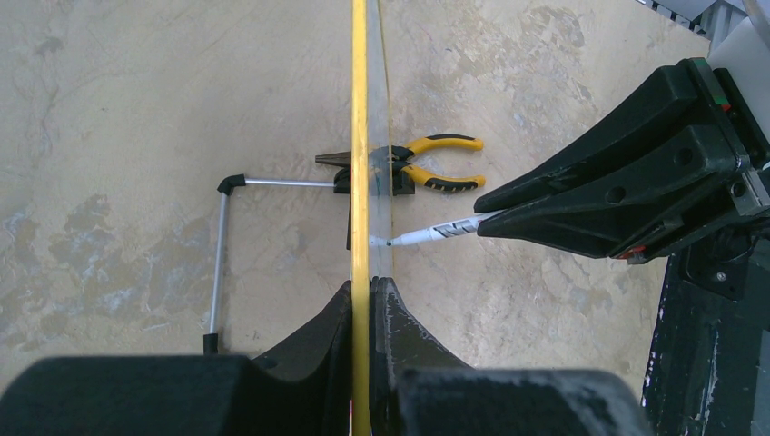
### If the grey metal rod at [222, 202] should be pushed away from the white marker at [458, 227], do the fingers go on its left or right side in the camera image?
right

### After trading the spots of the white marker at [458, 227] and the grey metal rod at [222, 202], which way would the grey metal rod at [222, 202] have moved in the picture, left or right?
right

